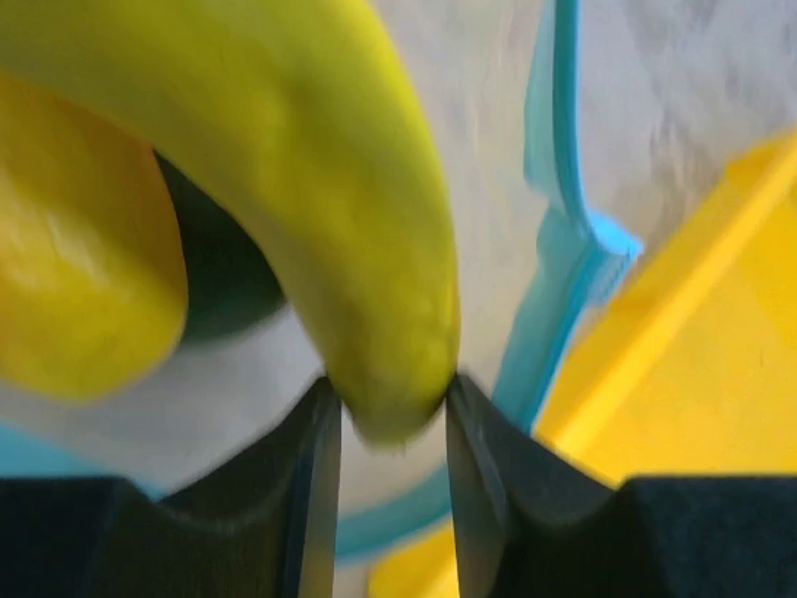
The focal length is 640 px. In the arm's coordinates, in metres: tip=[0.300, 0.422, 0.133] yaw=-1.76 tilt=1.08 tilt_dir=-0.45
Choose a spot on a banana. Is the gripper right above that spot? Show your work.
Banana: pixel (202, 31)
Spot straight below the gripper: (271, 393)
Gap right in the image ≈ -0.056 m
Gap up in the image ≈ 0.037 m
Image right, in the arm's axes = (cos(yaw), sin(yaw)) = (cos(-1.76), sin(-1.76)) = (-0.188, -0.982)
Image up, in the arm's axes = (-sin(yaw), cos(yaw)) = (0.982, -0.188)
Move = gap right × image right + gap up × image up = -0.056 × (-0.188, -0.982) + 0.037 × (0.982, -0.188) = (0.047, 0.048) m
Goal = tip + move = (0.300, 0.422) + (0.047, 0.048) = (0.347, 0.470) m
Distance to move = √(0.047² + 0.048²) = 0.067 m
Lined up (within 0.02 m)? 0.067 ≥ 0.02, so no
